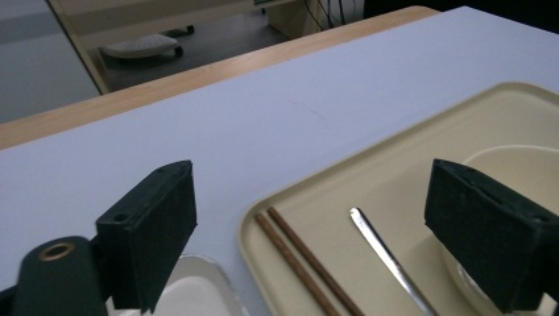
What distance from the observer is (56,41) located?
105.1 centimetres

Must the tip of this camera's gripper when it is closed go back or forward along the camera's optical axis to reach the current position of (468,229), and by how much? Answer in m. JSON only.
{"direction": "back", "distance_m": 0.035}

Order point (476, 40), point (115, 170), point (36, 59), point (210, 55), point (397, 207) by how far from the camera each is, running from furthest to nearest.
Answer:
1. point (210, 55)
2. point (36, 59)
3. point (476, 40)
4. point (115, 170)
5. point (397, 207)

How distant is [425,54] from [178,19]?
46.53 inches

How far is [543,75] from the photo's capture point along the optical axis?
1.185 feet

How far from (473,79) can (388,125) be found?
15.8 cm

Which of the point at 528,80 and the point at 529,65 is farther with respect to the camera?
the point at 529,65

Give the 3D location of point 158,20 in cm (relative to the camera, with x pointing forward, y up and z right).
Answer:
(123.4, 59.5, -52.6)

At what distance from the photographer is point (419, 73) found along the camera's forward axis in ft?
1.25

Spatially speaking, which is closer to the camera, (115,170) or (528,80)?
(115,170)

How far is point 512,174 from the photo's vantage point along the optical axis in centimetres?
19.3

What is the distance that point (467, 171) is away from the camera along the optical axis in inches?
3.32

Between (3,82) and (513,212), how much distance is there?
1.47 meters

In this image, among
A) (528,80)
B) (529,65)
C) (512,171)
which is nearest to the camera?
(512,171)

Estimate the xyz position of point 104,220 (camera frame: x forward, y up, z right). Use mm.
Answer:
(62, -14, -39)

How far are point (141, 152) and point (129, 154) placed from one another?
0.01 meters

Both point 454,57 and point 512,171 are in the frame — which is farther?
point 454,57

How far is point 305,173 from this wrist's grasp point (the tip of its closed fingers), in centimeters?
15.1

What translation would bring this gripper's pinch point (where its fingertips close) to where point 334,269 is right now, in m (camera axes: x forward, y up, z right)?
(0.084, -0.070, 0.028)

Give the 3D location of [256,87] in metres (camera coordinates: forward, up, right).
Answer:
(0.370, 0.090, -0.031)

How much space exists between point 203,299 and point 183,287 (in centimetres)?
1.7

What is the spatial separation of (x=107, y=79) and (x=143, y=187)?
1706 mm

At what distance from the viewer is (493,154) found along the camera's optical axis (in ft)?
0.60

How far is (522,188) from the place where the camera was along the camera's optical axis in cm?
19.6

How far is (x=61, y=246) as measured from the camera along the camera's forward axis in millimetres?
61

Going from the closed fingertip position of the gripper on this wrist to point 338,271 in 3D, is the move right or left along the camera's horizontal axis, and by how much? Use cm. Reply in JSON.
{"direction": "right", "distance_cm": 3.0}

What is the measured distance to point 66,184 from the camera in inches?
10.44
